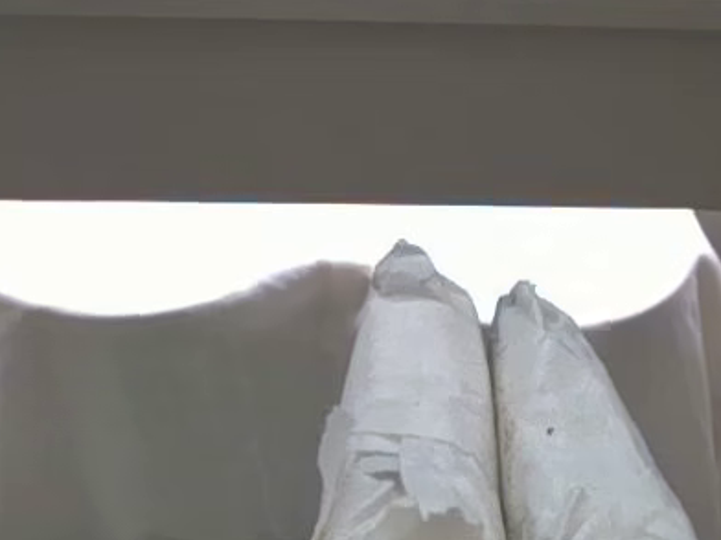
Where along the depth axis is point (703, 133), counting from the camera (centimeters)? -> About 52.4cm
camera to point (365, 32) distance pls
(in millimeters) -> About 489mm
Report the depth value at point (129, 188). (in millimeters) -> About 530mm
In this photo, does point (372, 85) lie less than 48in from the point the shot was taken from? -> Yes
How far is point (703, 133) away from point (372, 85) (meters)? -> About 0.146m
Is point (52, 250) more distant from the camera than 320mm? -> Yes
